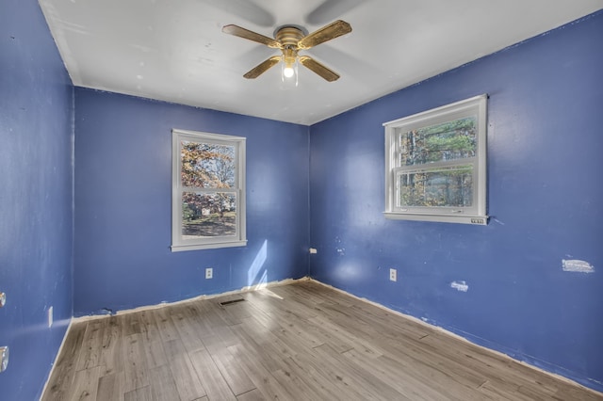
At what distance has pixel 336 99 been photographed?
11.1 ft

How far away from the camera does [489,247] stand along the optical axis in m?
2.34

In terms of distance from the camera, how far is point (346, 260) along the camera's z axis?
380 cm

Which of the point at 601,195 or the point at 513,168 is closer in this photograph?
the point at 601,195

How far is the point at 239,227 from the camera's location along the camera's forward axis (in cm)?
394

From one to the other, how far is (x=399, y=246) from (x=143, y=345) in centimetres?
264

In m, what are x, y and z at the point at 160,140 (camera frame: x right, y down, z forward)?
(-1.67, -0.71, 3.35)

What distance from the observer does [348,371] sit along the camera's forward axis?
2.06m

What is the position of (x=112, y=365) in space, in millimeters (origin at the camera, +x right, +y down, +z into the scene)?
(-1433, 1254, 2141)

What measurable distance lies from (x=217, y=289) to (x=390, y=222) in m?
2.34

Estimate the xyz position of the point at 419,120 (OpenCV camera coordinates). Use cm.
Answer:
(123, -83, 294)

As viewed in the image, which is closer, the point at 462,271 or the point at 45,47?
the point at 45,47

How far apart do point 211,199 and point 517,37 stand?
3468 mm

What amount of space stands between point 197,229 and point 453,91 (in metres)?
3.24

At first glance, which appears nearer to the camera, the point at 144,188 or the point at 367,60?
the point at 367,60

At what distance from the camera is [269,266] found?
411 centimetres

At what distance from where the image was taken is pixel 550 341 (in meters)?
2.01

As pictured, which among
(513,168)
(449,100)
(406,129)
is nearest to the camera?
(513,168)

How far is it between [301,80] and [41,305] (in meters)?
2.70

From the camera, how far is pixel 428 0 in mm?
1715

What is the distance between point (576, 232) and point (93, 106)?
438 centimetres

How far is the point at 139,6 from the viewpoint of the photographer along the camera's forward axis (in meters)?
1.75

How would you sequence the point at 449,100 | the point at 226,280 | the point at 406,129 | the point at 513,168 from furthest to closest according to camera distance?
the point at 226,280
the point at 406,129
the point at 449,100
the point at 513,168
